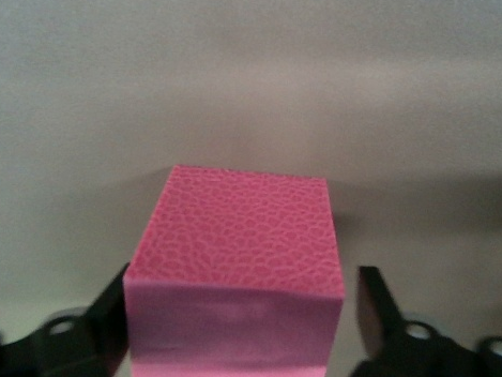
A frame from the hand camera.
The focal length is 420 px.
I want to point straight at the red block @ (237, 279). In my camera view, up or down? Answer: Up
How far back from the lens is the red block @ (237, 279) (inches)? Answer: Around 4.5 inches
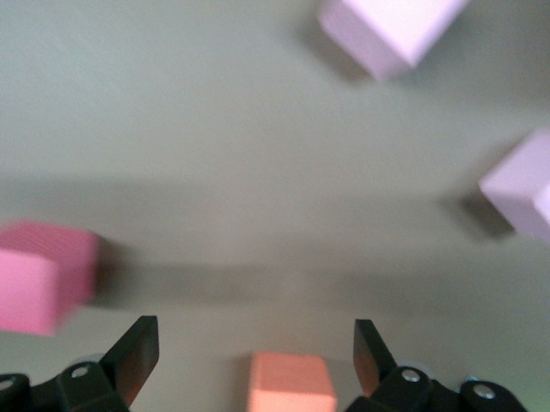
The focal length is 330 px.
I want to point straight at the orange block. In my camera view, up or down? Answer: Down
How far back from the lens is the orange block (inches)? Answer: Around 10.3 inches
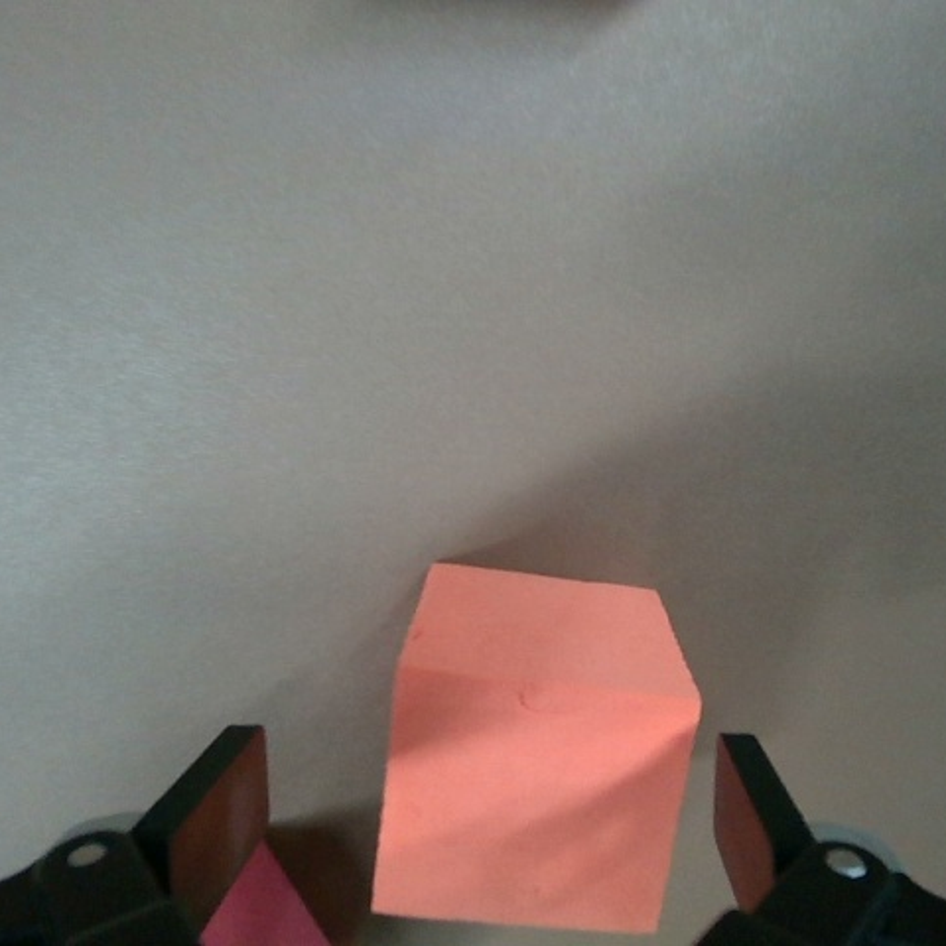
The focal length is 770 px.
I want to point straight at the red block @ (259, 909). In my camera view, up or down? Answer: Down
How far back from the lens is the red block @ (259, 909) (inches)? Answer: Around 8.2 inches
